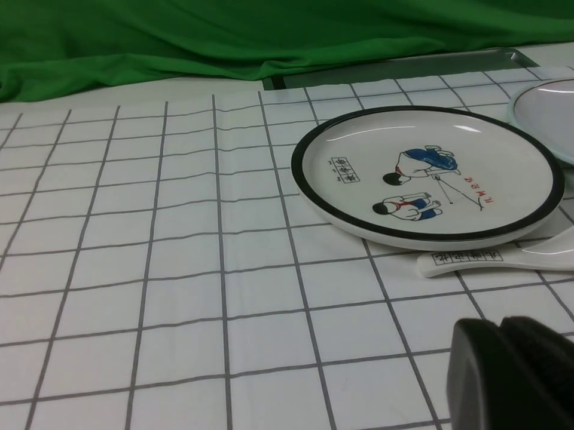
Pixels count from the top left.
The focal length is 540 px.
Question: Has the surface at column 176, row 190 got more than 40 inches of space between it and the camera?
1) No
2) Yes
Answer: 1

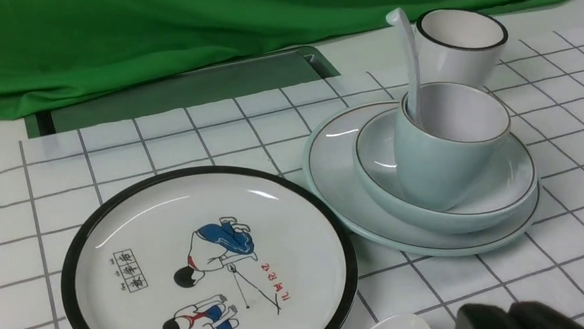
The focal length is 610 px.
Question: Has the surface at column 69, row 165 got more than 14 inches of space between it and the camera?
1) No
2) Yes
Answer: 2

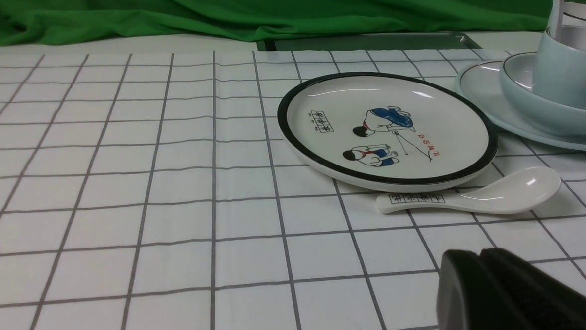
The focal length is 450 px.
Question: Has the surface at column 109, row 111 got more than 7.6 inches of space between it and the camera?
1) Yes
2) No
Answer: 1

